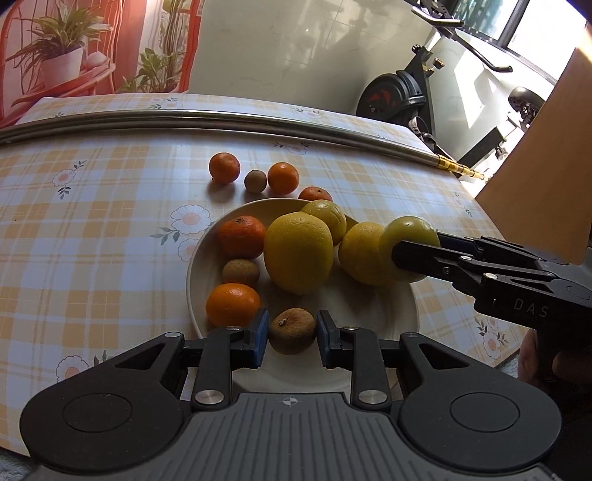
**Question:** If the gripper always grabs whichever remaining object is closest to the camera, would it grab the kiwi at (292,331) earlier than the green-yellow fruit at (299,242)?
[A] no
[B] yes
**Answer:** B

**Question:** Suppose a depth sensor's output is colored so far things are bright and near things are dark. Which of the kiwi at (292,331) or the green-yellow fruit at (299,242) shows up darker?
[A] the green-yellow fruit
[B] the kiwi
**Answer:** B

